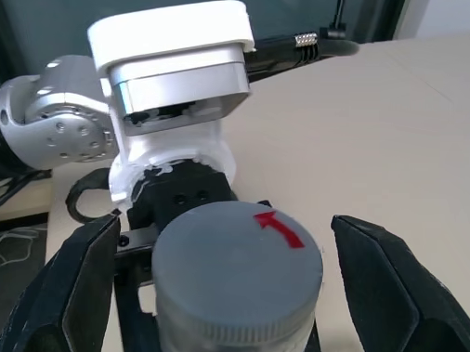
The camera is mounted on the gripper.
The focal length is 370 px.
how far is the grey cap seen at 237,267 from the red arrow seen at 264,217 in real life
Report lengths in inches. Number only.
0.9
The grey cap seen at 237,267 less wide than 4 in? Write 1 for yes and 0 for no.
1
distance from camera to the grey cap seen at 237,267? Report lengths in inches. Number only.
4.1
